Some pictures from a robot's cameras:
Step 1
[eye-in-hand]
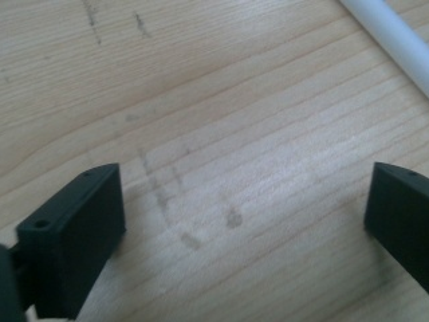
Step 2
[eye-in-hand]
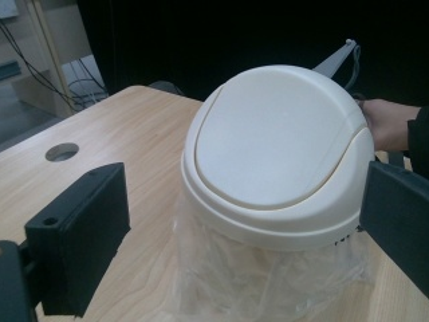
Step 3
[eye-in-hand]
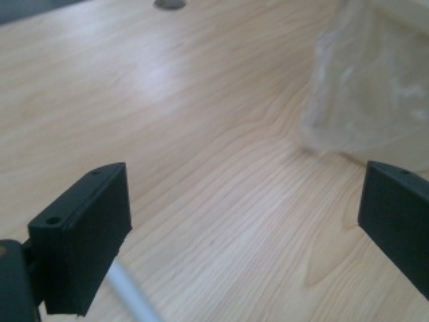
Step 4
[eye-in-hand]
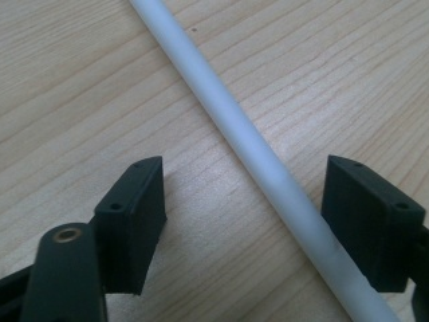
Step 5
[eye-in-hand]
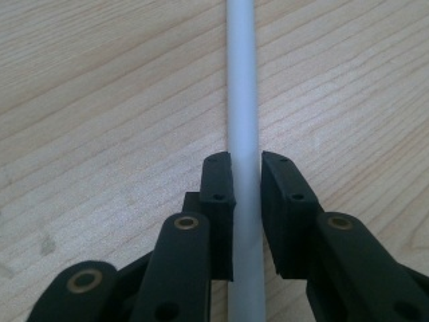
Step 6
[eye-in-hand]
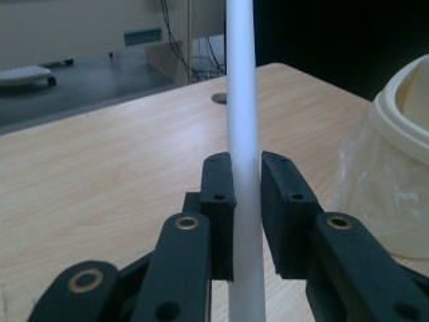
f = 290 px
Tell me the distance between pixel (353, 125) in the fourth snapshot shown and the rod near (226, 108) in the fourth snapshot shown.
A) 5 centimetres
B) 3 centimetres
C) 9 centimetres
A) 5 centimetres
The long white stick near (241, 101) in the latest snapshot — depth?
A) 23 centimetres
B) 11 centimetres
B) 11 centimetres
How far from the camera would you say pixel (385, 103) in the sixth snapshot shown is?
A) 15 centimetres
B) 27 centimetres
B) 27 centimetres
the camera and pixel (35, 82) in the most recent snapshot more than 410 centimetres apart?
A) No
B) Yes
A) No
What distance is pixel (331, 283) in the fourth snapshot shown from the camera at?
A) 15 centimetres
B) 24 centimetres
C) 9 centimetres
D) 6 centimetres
C) 9 centimetres
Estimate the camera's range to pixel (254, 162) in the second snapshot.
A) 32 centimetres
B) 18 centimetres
B) 18 centimetres
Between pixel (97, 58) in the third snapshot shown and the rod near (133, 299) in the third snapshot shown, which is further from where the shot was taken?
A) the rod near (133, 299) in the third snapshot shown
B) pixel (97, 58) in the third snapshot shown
B) pixel (97, 58) in the third snapshot shown
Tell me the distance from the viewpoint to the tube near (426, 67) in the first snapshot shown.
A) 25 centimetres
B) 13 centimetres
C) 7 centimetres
B) 13 centimetres
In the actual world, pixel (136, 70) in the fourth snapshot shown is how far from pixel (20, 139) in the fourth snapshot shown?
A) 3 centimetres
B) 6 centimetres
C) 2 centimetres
B) 6 centimetres
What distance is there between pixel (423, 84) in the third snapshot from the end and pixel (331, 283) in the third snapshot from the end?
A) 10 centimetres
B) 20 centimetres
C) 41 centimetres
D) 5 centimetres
A) 10 centimetres
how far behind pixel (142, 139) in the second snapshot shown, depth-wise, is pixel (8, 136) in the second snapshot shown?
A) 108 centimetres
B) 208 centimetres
A) 108 centimetres
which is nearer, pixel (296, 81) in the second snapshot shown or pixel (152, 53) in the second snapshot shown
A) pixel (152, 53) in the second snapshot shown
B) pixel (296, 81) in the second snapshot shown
B) pixel (296, 81) in the second snapshot shown
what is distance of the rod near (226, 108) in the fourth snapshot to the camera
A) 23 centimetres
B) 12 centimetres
B) 12 centimetres
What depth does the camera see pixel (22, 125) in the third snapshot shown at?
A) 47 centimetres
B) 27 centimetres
B) 27 centimetres
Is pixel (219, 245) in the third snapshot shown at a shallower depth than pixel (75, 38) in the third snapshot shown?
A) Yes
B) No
A) Yes
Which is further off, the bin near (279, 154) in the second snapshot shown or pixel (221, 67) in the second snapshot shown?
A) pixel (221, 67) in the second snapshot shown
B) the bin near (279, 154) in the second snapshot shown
A) pixel (221, 67) in the second snapshot shown
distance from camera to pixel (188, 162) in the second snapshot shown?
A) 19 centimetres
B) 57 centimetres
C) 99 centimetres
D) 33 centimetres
A) 19 centimetres
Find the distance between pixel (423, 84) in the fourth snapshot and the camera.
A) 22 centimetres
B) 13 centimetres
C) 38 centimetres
B) 13 centimetres
